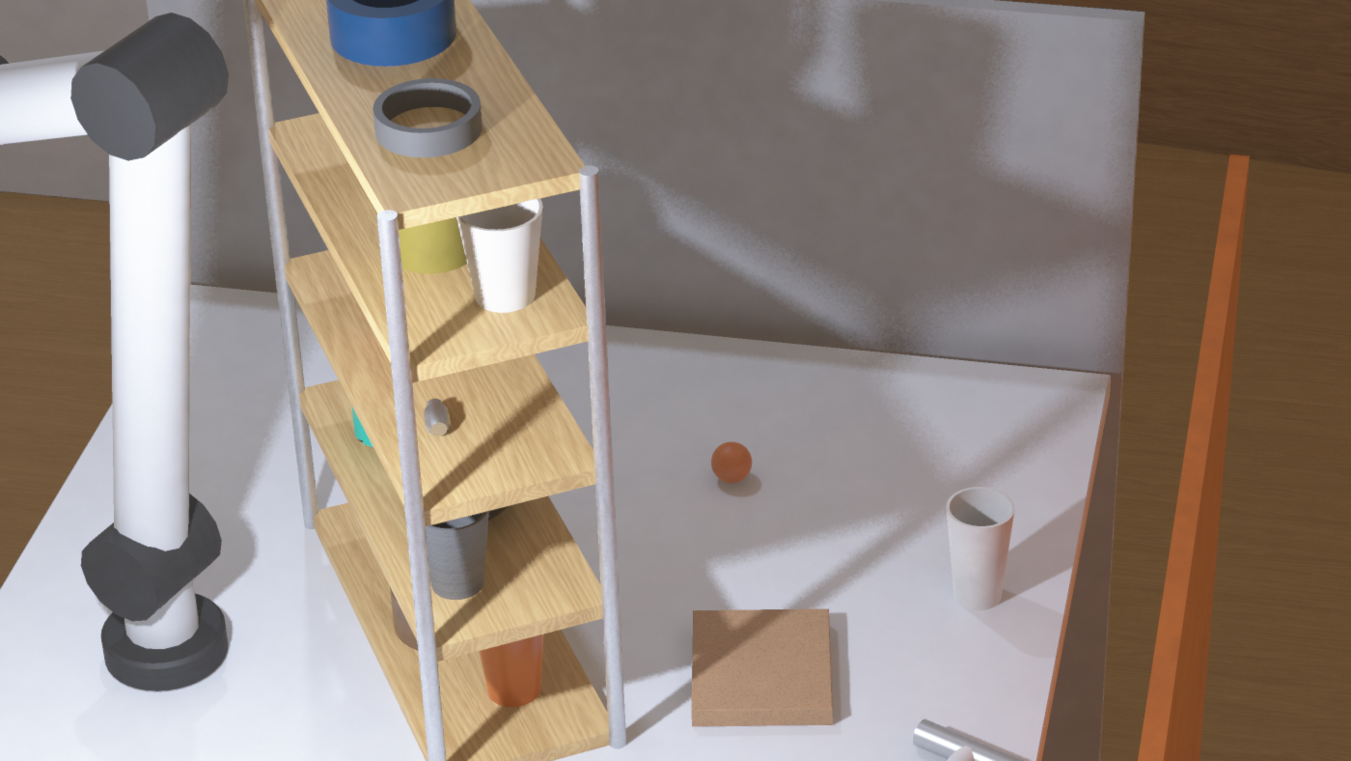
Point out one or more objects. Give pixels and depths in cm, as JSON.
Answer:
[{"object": "plug", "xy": [436, 417], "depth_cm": 297.4}]

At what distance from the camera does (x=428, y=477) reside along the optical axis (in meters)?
2.936

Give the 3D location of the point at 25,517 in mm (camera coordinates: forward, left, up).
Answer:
(4936, 965, -203)

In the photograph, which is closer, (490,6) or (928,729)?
(928,729)

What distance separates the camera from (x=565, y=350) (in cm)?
366.3

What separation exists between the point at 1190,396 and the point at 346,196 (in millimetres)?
2347

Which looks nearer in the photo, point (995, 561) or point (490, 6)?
point (995, 561)

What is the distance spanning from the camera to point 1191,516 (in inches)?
115.25

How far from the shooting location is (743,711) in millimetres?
3131

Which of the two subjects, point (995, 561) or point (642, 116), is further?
point (642, 116)

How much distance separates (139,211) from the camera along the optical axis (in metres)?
2.880

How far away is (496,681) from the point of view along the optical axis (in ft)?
10.274

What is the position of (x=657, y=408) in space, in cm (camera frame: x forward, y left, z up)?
(356.8, 1.9, -3.0)

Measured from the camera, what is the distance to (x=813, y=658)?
318.8 centimetres

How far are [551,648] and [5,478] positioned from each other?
6.595 feet

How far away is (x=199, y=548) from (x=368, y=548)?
0.235m

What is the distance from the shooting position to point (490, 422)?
3.002 metres

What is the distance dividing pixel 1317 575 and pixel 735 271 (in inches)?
56.36
